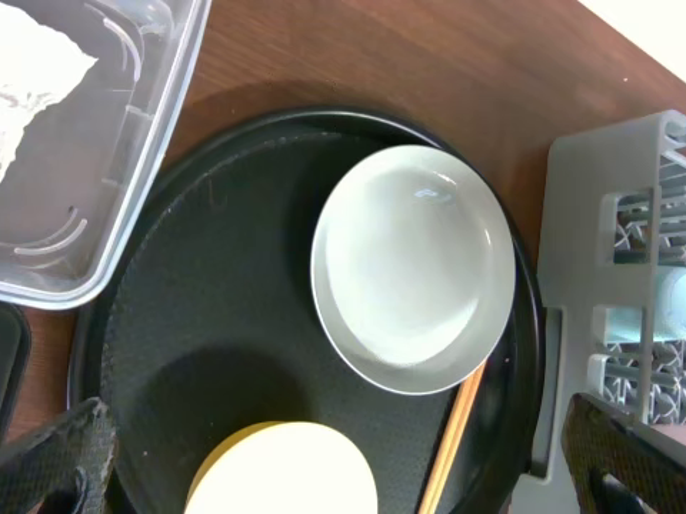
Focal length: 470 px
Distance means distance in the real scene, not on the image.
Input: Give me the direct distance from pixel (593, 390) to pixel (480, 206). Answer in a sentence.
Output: The 3D distance between pixel (593, 390) and pixel (480, 206) comes to 6.8 inches.
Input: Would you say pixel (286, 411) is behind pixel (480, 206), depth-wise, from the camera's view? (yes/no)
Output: no
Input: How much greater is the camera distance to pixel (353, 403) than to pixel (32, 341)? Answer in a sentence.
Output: The difference in camera distance, pixel (353, 403) minus pixel (32, 341), is 3.5 inches.
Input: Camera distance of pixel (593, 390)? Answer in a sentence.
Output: The estimated depth of pixel (593, 390) from the camera is 14.5 inches.
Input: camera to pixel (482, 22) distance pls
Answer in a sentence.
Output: The depth of pixel (482, 22) is 16.9 inches.
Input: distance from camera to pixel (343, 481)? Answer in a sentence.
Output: The camera is separated from pixel (343, 481) by 11.0 inches.
